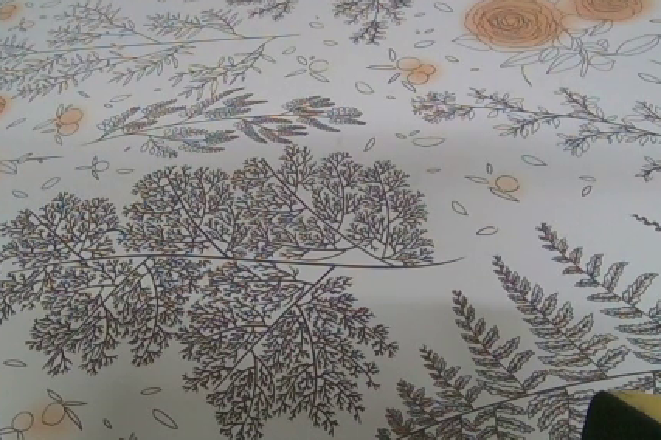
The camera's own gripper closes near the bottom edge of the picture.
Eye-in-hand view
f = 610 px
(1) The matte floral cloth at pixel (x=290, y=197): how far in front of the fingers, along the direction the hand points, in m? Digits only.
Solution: 0.122
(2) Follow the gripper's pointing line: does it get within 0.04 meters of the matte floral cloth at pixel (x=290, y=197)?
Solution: yes
